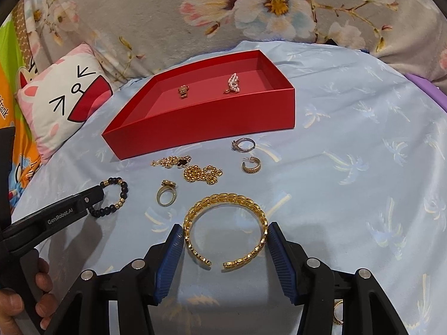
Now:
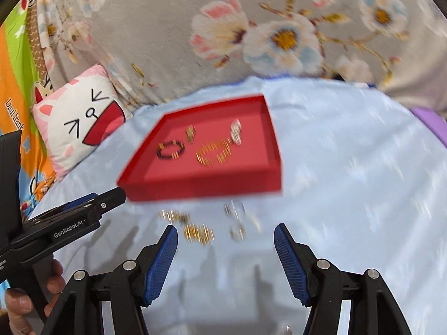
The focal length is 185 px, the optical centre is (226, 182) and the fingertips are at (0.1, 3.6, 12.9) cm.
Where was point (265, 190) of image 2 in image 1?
[274, 127]
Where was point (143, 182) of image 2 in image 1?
[134, 124]
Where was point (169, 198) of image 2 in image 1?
[163, 146]
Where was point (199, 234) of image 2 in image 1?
[202, 173]
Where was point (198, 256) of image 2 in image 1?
[203, 196]
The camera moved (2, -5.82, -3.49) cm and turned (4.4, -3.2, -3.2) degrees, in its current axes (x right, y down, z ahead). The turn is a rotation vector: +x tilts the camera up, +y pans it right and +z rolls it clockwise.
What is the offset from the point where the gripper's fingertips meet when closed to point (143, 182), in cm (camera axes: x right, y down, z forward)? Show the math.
Match in image 1: (134, 124)
Lens distortion: too large to triangulate
Estimated depth ≈ 23.5 cm
Right of the camera ≈ -11.3 cm
Down from the camera ≈ 0.0 cm
From the fingertips = (right, down, depth) − fingertips = (-11.3, 0.0, 23.5) − (0.1, 3.6, 12.9) = (-11.4, -3.6, 10.6) cm
Between the fingers? no
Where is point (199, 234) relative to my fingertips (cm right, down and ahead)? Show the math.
Match in image 1: (202, 173)
Lens distortion: small
Without the rotation = (202, 173) rotated by (-4.4, 3.2, 3.2) degrees = (213, 186)
Shift in y = 186 − 234 = -48 px
Pixels from centre = 186 − 182 = 4 px
Depth = (focal length × move down − pixels from centre × move ahead) / shift = (185 × (-5.82) − 4 × (-3.49)) / (-48) = (-1076.7 − (-13.96)) / (-48) = -1062.74 / (-48) = 22.1 cm
Right of the camera ≈ -3.4 cm
Down from the camera ≈ 6.4 cm
From the fingertips = (right, down, depth) − fingertips = (-3.4, 6.4, 22.1) − (0.1, 3.6, 12.9) = (-3.5, 2.8, 9.2) cm
Between the fingers? no
